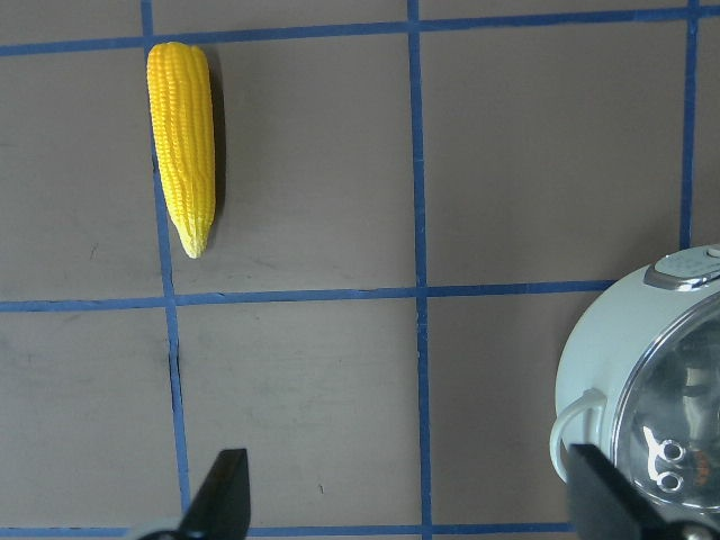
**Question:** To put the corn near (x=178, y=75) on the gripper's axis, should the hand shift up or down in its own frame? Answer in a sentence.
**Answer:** Go up.

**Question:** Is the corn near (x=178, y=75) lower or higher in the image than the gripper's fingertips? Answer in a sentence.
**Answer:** In the image, the corn near (x=178, y=75) appears higher than the gripper's fingertips.

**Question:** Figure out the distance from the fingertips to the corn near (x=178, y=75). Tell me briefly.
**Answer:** Distance from the fingertips to the corn: 38.6 cm.

